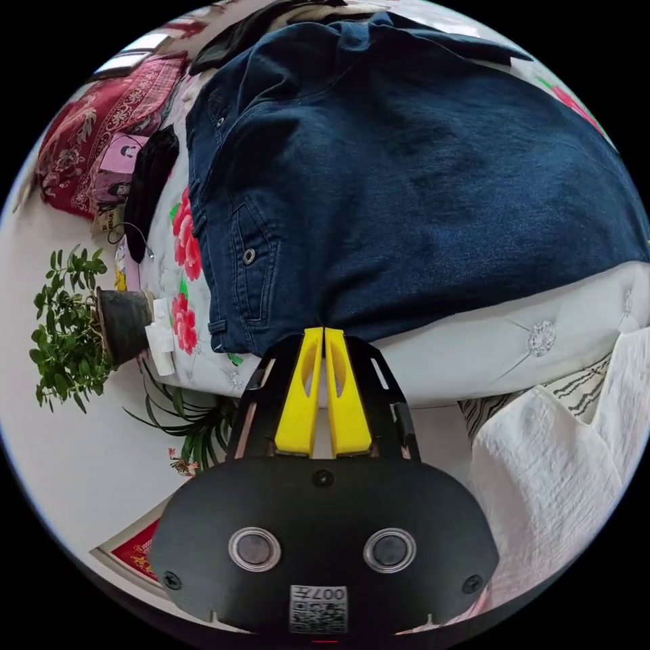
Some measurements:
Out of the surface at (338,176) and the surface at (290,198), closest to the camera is the surface at (338,176).
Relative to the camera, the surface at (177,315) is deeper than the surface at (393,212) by 231 millimetres.
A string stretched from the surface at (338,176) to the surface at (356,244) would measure 72 millimetres.
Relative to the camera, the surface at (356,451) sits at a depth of 61 millimetres.
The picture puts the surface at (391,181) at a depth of 139 millimetres.
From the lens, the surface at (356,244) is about 169 millimetres away.
